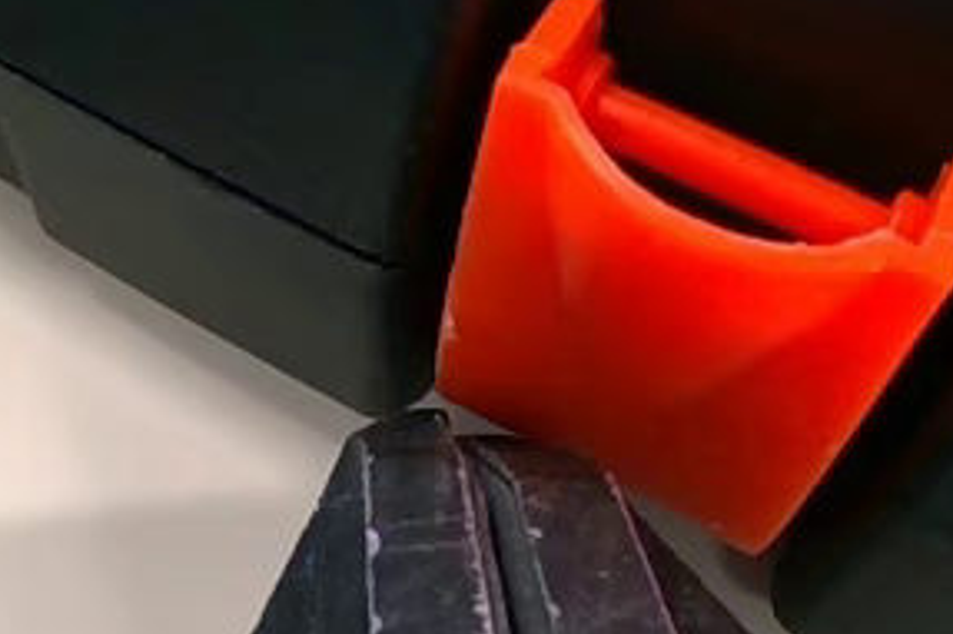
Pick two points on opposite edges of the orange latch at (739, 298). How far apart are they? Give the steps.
Real size ≈ 2.6 cm
Endpoints: (474, 183), (897, 367)
Size in the image = √((897 - 474)² + (367 - 183)²) = 461 px
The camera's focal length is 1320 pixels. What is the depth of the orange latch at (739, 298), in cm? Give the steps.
Depth = focal length · real size / size in the image = 1320 · 2.6 / 461 = 7.4 cm
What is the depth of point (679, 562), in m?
0.079
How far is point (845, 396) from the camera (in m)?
0.075
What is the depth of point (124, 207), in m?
0.112
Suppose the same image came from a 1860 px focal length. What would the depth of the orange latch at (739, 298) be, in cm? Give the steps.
Depth = focal length · real size / size in the image = 1860 · 2.6 / 461 = 10.5 cm
